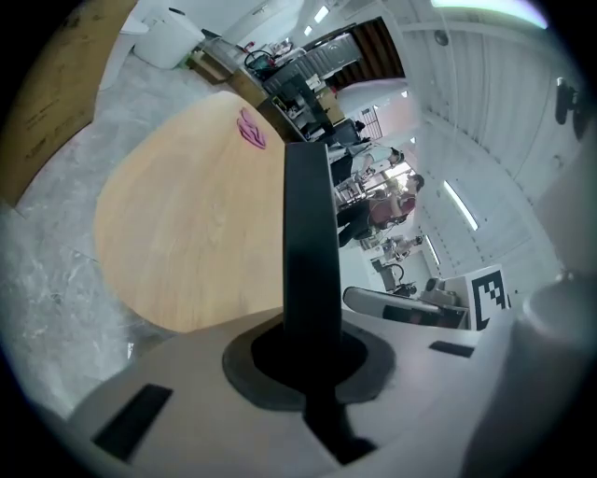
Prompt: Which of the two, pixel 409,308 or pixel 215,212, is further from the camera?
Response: Pixel 215,212 is farther.

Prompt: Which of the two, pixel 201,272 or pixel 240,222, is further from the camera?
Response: Pixel 240,222 is farther.

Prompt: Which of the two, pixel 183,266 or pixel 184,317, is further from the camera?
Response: Pixel 183,266 is farther.

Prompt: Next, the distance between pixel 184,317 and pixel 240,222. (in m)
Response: I'd say 0.215 metres.

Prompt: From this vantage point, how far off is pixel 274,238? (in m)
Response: Roughly 0.390 metres from the viewpoint.

